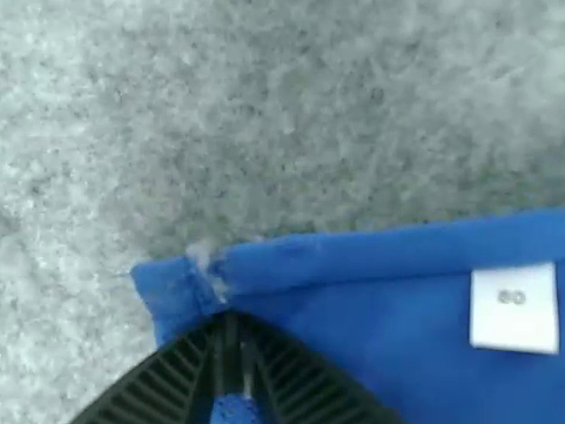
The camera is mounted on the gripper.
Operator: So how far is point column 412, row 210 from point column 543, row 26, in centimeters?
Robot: Best guess: 4.3 cm.
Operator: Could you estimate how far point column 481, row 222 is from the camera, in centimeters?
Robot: Roughly 10.5 cm from the viewpoint.
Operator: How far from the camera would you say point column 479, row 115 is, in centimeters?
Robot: It's about 10.9 cm away.
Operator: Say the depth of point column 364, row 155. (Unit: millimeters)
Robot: 113 mm or so.
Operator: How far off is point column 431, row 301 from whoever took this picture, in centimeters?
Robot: Looks like 10.9 cm.
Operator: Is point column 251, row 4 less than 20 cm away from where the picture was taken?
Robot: Yep.
